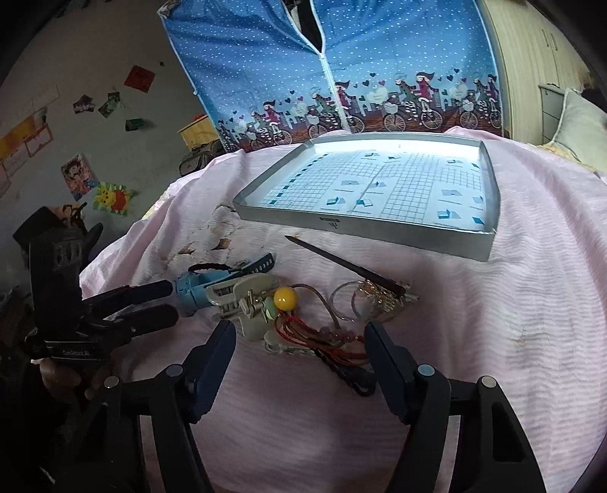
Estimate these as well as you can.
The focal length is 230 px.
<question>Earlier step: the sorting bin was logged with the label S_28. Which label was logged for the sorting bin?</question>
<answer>The sorting bin was logged with the label S_28.</answer>
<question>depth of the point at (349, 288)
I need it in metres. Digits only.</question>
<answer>0.193</answer>
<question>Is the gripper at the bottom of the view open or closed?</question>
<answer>The gripper is open.</answer>
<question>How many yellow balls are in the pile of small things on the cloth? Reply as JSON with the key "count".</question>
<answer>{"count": 1}</answer>
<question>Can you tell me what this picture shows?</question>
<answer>A gripper reaches toward a small pile of accessories and cords on a pale pink cloth, with a shallow grey-rimmed tray behind them and another gripper at the left.</answer>
